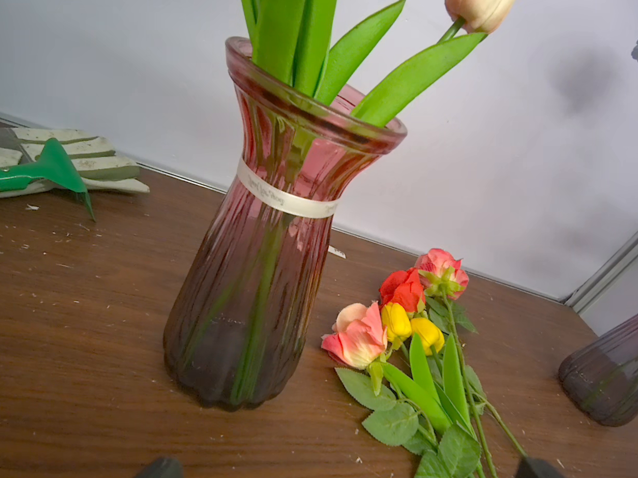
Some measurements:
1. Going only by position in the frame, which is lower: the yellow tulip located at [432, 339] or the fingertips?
the fingertips
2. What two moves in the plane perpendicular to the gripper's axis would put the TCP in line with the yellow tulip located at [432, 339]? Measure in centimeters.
right: 9.2 cm; down: 14.0 cm
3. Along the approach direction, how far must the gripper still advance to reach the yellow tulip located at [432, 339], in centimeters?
approx. 23.2 cm
